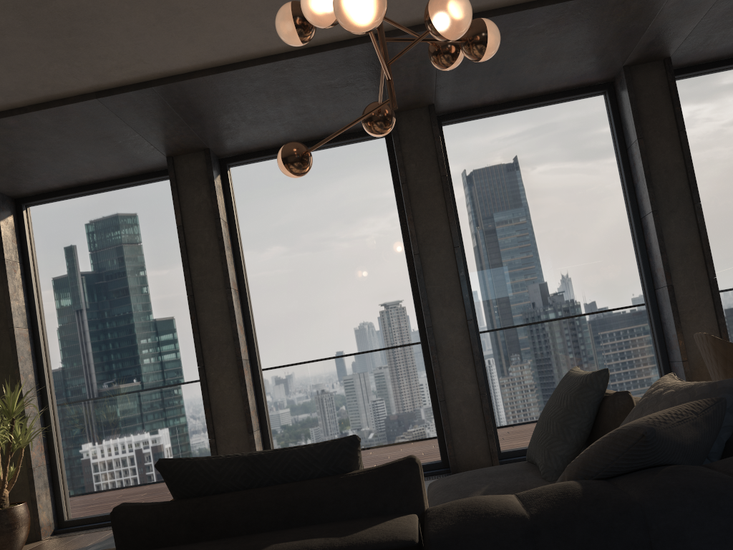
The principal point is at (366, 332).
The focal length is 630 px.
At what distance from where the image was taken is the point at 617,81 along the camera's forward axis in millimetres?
5241

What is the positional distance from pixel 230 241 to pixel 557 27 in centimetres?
302

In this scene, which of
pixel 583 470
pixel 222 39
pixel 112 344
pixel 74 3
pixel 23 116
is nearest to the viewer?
pixel 583 470

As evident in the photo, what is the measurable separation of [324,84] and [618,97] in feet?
8.28

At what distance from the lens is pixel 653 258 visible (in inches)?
202

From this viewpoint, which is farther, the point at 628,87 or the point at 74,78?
the point at 628,87

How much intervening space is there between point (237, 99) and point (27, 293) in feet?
8.94

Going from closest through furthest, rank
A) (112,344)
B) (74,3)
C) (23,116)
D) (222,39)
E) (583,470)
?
(583,470)
(74,3)
(222,39)
(23,116)
(112,344)

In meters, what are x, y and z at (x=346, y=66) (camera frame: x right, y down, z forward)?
(-0.13, -1.82, 4.33)

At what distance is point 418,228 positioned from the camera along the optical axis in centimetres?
518

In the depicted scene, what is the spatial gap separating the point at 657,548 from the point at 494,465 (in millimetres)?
3870

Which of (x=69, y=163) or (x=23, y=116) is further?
(x=69, y=163)

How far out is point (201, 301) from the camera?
5289 mm

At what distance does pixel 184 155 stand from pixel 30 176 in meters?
1.28

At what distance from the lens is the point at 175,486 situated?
1595mm

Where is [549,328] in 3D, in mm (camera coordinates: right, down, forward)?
(1537, -39, 5313)

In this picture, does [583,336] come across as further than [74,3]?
Yes

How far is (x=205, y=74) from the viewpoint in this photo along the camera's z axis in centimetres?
414

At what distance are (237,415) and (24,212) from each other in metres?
2.75

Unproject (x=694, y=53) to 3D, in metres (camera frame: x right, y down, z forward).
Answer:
(2.63, -2.24, 5.07)

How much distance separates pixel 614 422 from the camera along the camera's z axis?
237cm

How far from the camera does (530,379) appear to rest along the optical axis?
5302mm

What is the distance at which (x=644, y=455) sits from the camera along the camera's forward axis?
1371 millimetres
